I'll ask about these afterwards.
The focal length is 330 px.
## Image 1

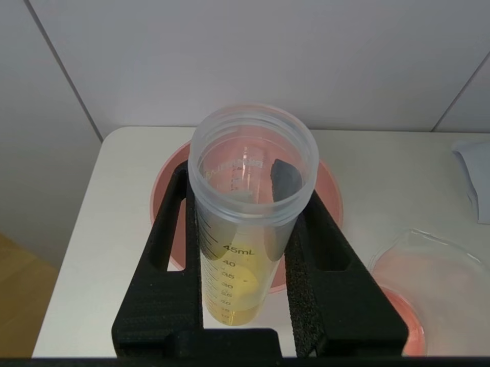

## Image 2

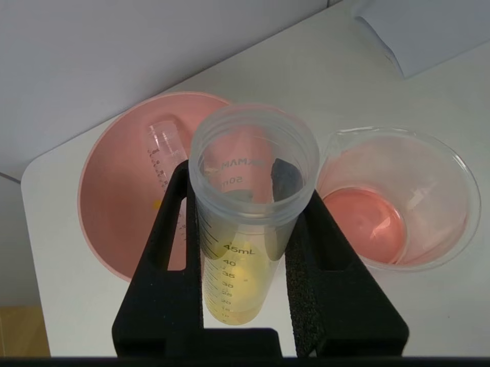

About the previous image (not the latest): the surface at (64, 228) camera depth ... 0.688 m
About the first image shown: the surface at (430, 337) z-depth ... 0.285 m
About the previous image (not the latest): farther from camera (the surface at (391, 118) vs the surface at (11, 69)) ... The surface at (391, 118)
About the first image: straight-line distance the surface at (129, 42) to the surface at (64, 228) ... 0.541 m
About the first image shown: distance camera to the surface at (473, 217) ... 0.341 m
